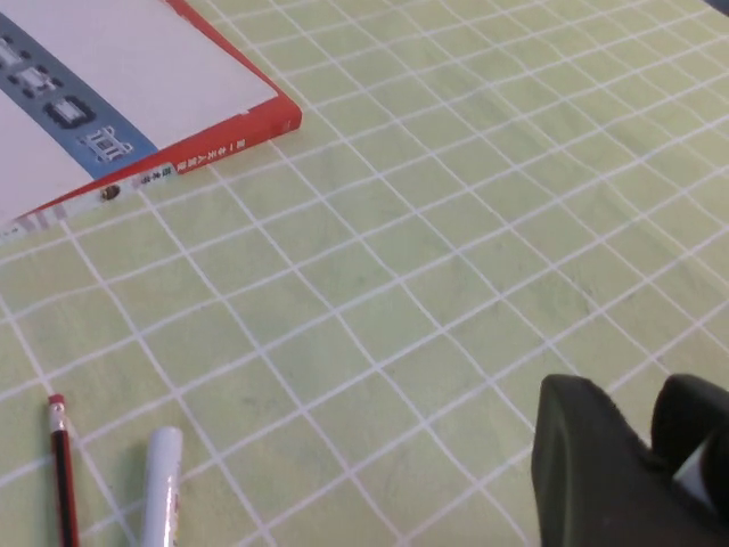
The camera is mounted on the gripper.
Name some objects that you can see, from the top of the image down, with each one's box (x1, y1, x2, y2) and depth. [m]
- red and white box: [0, 0, 302, 243], 0.432 m
- red and black pencil: [49, 394, 80, 547], 0.293 m
- white marker: [141, 427, 182, 547], 0.301 m

